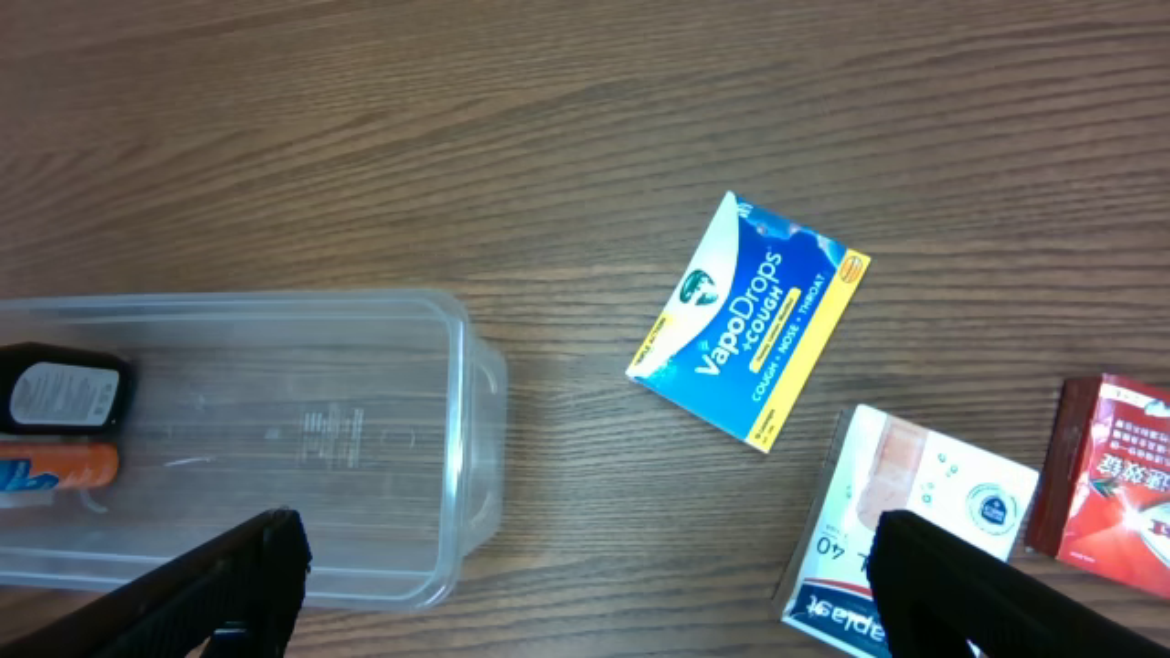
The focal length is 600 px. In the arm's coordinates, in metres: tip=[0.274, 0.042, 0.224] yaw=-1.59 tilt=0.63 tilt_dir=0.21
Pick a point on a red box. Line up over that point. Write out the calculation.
Red box: pixel (1099, 527)
Where the gripper would land: (649, 467)
Error right in the image ≈ 0.197 m
Error up in the image ≈ -0.021 m
Image right, in the arm's axes = (cos(yaw), sin(yaw)) = (cos(-1.59), sin(-1.59)) = (-0.019, -1.000)
Image up, in the arm's axes = (-sin(yaw), cos(yaw)) = (1.000, -0.019)
Move = error right · image right + error up · image up = 0.197 · (-0.019, -1.000) + (-0.021) · (1.000, -0.019) = (-0.025, -0.197) m
New position = tip + move = (0.274, 0.042) + (-0.025, -0.197) = (0.249, -0.155) m
Distance to move = √((-0.025)² + (-0.197)²) = 0.199 m
Lined up already (within 0.02 m)? 0.199 ≥ 0.02, so no
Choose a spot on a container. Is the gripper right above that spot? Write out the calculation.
Container: pixel (319, 404)
Where the gripper would land: (649, 467)
Error right in the image ≈ -0.203 m
Error up in the image ≈ 0.034 m
Image right, in the arm's axes = (cos(yaw), sin(yaw)) = (cos(-1.59), sin(-1.59)) = (-0.019, -1.000)
Image up, in the arm's axes = (-sin(yaw), cos(yaw)) = (1.000, -0.019)
Move = error right · image right + error up · image up = -0.203 · (-0.019, -1.000) + 0.034 · (1.000, -0.019) = (0.038, 0.202) m
New position = tip + move = (0.274, 0.042) + (0.038, 0.202) = (0.312, 0.244) m
Distance to move = √(0.038² + 0.202²) = 0.206 m
Lined up (within 0.02 m)? 0.206 ≥ 0.02, so no
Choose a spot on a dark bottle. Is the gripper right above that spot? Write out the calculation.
Dark bottle: pixel (63, 382)
Where the gripper would land: (649, 467)
Error right in the image ≈ -0.340 m
Error up in the image ≈ 0.044 m
Image right, in the arm's axes = (cos(yaw), sin(yaw)) = (cos(-1.59), sin(-1.59)) = (-0.019, -1.000)
Image up, in the arm's axes = (-sin(yaw), cos(yaw)) = (1.000, -0.019)
Move = error right · image right + error up · image up = -0.340 · (-0.019, -1.000) + 0.044 · (1.000, -0.019) = (0.050, 0.339) m
New position = tip + move = (0.274, 0.042) + (0.050, 0.339) = (0.324, 0.381) m
Distance to move = √(0.050² + 0.339²) = 0.343 m
Lined up (within 0.02 m)? 0.343 ≥ 0.02, so no
